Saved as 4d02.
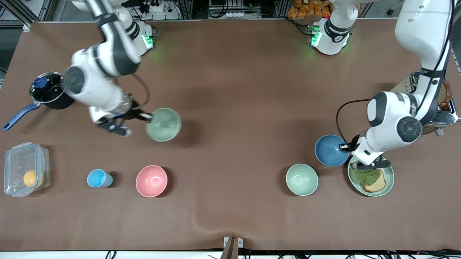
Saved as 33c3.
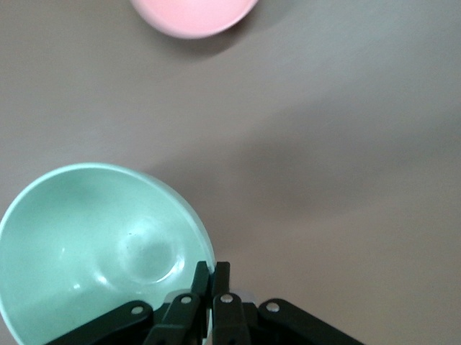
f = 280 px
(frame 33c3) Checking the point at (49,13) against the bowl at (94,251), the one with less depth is the bowl at (94,251).
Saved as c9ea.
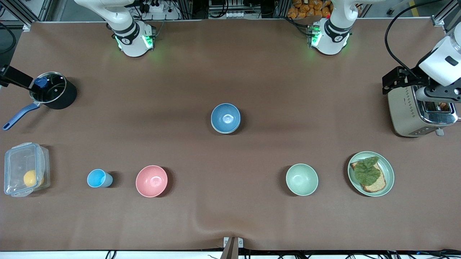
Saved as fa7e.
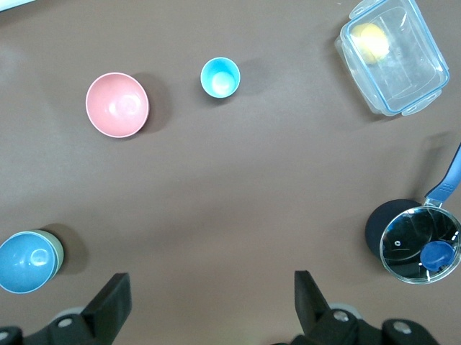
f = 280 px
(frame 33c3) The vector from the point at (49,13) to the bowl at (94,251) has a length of 0.296 m.
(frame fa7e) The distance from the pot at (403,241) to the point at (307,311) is 0.564 m.
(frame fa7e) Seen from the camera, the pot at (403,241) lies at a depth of 0.576 m.
